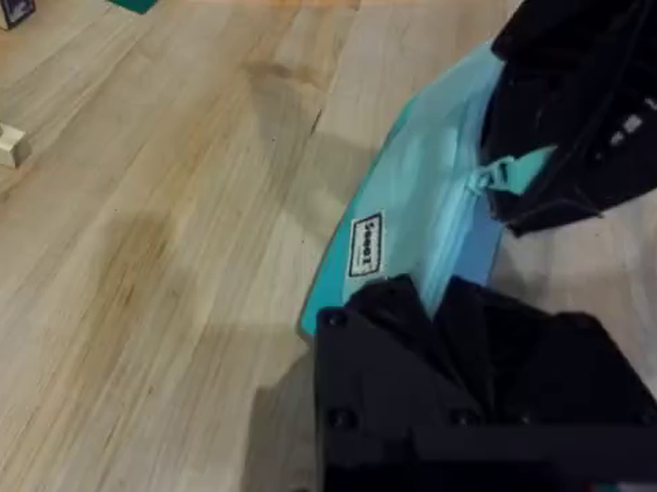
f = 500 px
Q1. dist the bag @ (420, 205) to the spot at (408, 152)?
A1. Approx. 3.8 centimetres.

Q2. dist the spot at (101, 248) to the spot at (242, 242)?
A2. Approx. 7.3 centimetres.

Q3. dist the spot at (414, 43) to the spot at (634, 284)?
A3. Approx. 25.3 centimetres.

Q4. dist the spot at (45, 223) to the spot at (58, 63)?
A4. Approx. 12.8 centimetres.

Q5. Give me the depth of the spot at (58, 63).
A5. Approx. 31.6 centimetres.

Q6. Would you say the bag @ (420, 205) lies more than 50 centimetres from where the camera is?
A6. No.

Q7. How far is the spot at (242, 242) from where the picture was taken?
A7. Approx. 27.5 centimetres.

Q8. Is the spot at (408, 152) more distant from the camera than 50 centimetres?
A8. No.

